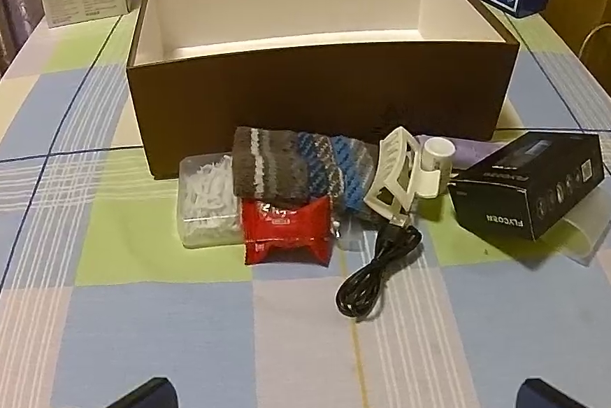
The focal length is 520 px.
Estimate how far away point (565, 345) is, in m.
0.362
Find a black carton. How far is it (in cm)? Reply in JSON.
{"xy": [515, 192], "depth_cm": 36.5}
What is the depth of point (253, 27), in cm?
59.9
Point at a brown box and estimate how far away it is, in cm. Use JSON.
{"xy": [298, 66], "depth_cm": 39.9}
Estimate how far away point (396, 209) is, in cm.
41.4
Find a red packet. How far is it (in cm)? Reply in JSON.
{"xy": [270, 227], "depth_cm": 38.5}
